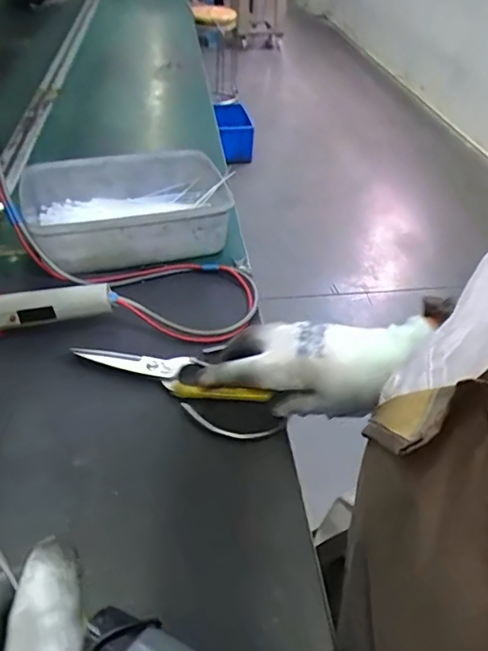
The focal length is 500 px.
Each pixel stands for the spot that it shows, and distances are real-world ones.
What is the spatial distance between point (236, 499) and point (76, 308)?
23.1 centimetres

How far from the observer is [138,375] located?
0.435 metres

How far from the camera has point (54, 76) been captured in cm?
108.8

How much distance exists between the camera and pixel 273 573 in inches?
12.84

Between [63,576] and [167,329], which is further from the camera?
[167,329]

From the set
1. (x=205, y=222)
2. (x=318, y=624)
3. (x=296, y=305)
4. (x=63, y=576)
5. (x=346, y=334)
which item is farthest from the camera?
(x=296, y=305)

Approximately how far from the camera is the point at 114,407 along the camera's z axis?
40.8cm

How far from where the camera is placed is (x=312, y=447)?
0.563 meters

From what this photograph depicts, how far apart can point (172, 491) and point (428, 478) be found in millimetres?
223

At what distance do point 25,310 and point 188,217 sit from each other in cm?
18.9

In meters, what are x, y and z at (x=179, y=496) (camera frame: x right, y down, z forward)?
(-0.047, 0.123, 0.359)

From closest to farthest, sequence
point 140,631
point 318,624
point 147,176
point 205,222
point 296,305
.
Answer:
point 140,631
point 318,624
point 205,222
point 147,176
point 296,305

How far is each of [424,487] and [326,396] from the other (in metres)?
0.185

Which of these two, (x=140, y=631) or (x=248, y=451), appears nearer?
(x=140, y=631)

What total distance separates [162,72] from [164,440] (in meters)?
0.927

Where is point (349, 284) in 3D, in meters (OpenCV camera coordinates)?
(0.367, -0.142, 1.749)

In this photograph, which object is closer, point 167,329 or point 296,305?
point 167,329

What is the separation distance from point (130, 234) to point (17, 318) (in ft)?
0.468

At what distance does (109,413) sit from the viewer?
404 mm

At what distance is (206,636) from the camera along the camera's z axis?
0.300 meters

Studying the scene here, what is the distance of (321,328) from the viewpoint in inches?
15.06

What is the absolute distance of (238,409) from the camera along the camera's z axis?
415mm

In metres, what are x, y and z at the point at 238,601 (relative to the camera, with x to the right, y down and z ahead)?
(-0.003, 0.173, 0.314)
